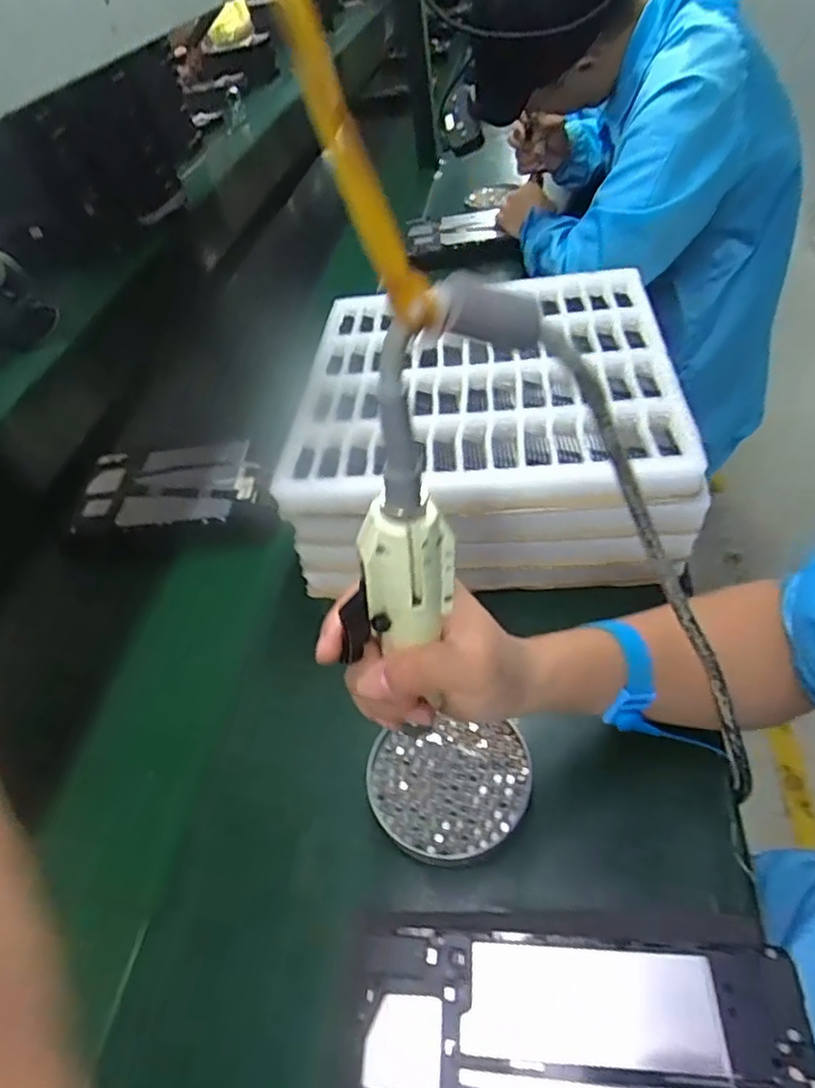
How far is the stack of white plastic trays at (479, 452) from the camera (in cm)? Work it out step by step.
Endpoints: (271, 485), (709, 485)
True size ≈ 44.0 cm
Apparent size = 709 - 271 = 438 px
Focal length ≈ 620 px
Distance = focal length · true size / apparent size = 620 · 44.0 / 438 = 62.3 cm
